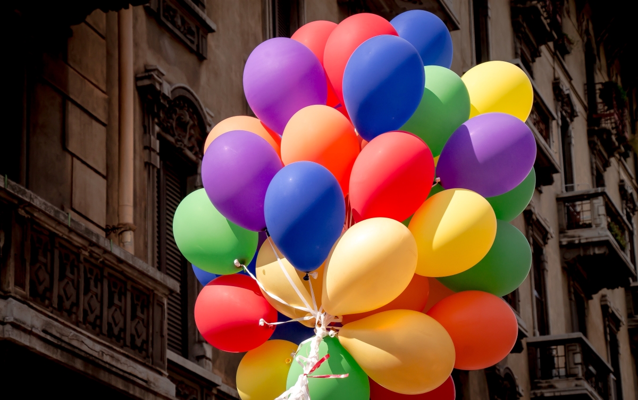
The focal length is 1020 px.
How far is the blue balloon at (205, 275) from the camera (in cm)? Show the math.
Edges: (192, 264), (218, 276)
Real size ≈ 19.9 cm
Size in pixels = sqrt((218 - 192)^2 + (276 - 264)^2) = 29 px
Depth = focal length * real size / size in pixels = 1020 * 19.9 / 29 = 699.9 cm
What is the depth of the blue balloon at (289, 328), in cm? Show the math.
Edges: (277, 320), (314, 332)
Real size ≈ 25.7 cm
Size in pixels = sqrt((314 - 277)^2 + (332 - 320)^2) = 39 px
Depth = focal length * real size / size in pixels = 1020 * 25.7 / 39 = 672.2 cm
